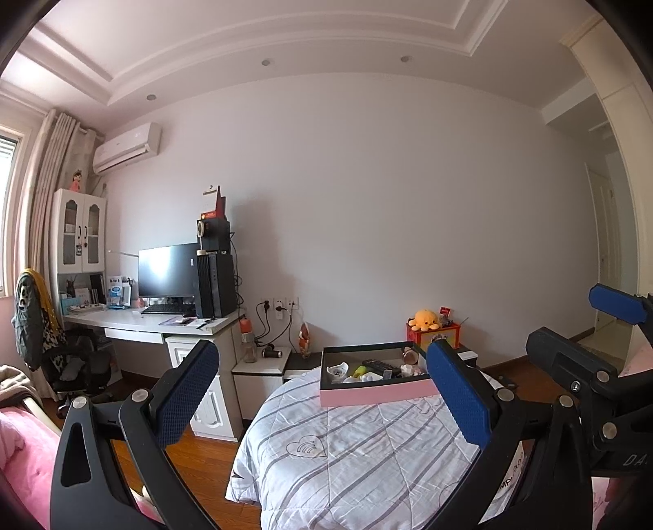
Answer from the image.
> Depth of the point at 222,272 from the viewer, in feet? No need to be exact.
5 feet
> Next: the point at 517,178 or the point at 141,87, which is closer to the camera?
the point at 141,87
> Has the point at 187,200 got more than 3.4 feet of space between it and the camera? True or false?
true
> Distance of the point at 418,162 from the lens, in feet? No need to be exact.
5 feet
